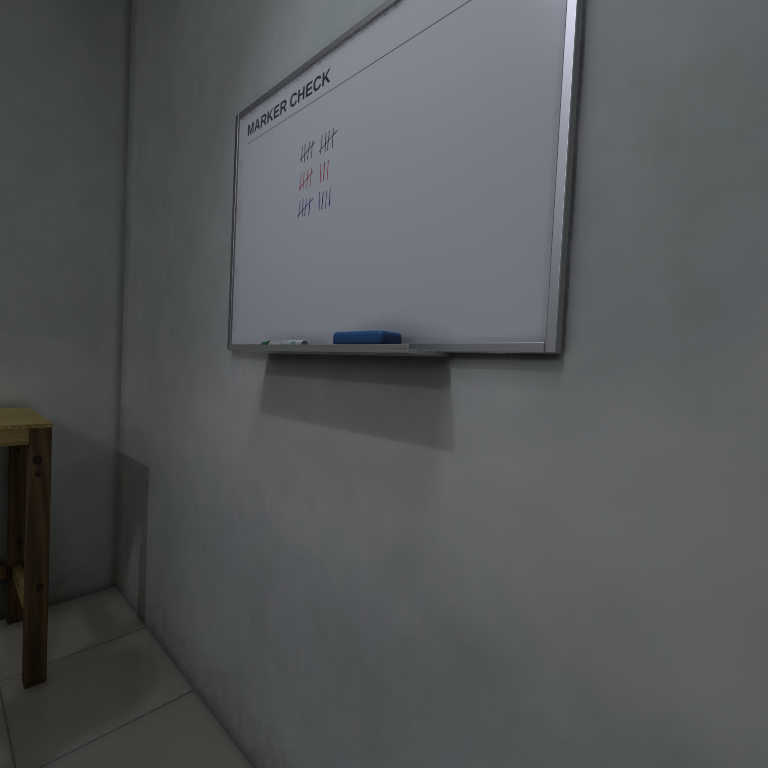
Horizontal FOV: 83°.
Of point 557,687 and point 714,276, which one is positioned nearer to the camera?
point 714,276

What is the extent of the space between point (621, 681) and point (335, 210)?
0.809 m

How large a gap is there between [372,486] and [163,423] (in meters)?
0.979

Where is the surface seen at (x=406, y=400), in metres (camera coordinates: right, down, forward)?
(0.036, 0.027, 0.691)

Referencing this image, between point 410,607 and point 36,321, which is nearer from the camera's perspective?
point 410,607

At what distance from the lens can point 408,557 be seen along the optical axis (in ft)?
2.249

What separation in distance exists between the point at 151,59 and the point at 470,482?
6.068ft

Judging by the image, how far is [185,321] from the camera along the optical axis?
1.301 metres

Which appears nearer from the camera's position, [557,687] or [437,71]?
[557,687]

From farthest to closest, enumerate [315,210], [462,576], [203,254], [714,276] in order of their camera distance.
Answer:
[203,254] → [315,210] → [462,576] → [714,276]

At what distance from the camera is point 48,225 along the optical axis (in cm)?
154.4

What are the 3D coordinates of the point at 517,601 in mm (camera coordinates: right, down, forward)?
(173, 283, 558)

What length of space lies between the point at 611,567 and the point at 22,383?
6.113ft

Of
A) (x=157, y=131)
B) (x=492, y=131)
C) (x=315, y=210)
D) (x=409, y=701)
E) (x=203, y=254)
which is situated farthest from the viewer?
(x=157, y=131)

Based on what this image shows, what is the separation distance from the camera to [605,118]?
489mm

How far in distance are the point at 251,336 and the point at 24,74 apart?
140.5cm

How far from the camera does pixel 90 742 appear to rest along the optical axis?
1057 mm

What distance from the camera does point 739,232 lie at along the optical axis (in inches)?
16.02

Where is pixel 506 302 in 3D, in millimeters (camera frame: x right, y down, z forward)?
(160, -106, 559)

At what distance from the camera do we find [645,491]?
45.9 centimetres

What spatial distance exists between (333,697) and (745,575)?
2.376 ft

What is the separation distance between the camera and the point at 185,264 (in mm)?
1304

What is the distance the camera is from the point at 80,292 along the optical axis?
162.4 centimetres
